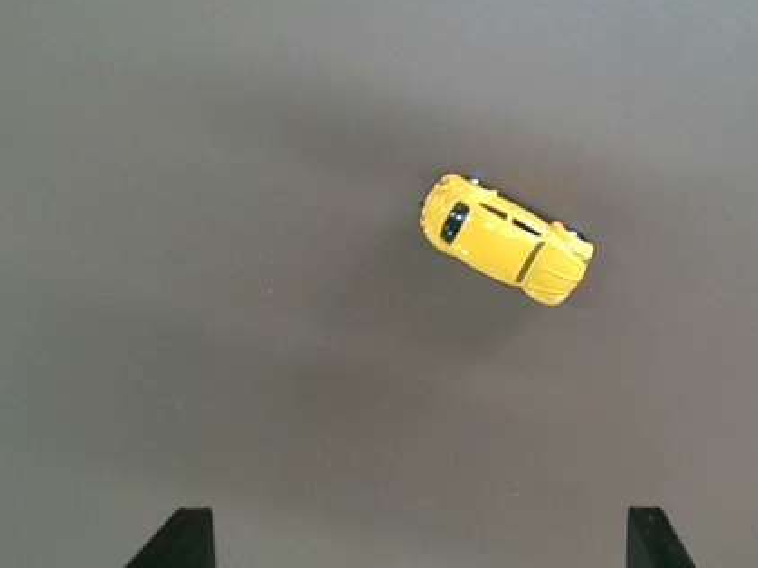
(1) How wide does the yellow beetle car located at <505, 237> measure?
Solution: Approximately 46 millimetres.
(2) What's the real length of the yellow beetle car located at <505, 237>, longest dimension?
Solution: Approximately 106 millimetres.
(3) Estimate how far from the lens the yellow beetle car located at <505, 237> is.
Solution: Approximately 402 millimetres.
